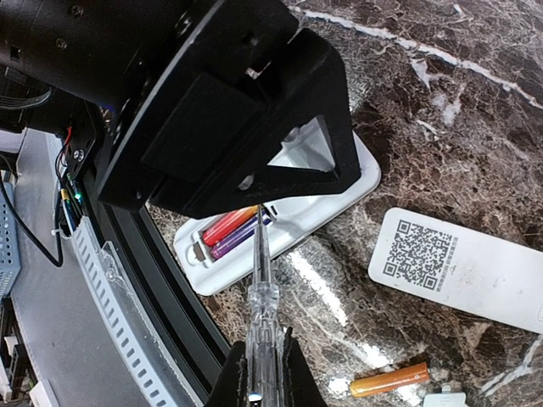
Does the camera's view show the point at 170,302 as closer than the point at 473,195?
No

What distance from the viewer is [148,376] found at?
0.211m

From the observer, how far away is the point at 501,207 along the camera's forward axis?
0.365ft

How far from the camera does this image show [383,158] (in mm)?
143

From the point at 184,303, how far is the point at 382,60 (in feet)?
0.684

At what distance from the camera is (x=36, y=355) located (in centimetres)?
36.2

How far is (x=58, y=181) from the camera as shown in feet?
1.036

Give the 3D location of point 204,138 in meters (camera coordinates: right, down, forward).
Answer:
(-0.013, -0.014, 0.062)

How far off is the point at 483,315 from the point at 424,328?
0.036 m

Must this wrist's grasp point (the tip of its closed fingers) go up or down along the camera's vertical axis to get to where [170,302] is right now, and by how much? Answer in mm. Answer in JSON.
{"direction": "down", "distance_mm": 23}

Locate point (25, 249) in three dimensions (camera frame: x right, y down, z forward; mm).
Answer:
(-415, 80, 384)

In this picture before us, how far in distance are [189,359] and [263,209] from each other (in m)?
0.135

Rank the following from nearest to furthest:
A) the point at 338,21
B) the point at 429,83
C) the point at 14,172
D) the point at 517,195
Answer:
the point at 517,195, the point at 429,83, the point at 338,21, the point at 14,172

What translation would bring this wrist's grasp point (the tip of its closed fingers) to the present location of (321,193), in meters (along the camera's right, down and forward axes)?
(0.025, -0.056, 0.031)

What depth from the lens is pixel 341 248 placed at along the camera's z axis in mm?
151

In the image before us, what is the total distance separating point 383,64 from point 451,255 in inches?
4.36

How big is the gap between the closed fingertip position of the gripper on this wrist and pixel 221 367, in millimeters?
111

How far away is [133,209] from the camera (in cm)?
7.3

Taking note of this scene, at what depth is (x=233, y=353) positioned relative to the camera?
0.258 feet

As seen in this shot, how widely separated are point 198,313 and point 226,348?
32 mm

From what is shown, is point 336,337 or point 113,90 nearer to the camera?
point 113,90

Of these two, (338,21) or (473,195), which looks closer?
(473,195)

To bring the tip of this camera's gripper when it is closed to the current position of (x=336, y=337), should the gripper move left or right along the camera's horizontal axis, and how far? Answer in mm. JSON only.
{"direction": "right", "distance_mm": 40}

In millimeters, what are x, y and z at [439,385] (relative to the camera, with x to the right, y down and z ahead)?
(95, 98, 115)

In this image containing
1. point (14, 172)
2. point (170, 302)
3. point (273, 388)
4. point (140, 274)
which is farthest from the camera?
point (14, 172)

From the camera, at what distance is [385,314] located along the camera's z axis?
0.136 meters

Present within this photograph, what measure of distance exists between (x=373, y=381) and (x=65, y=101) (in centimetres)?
39.8
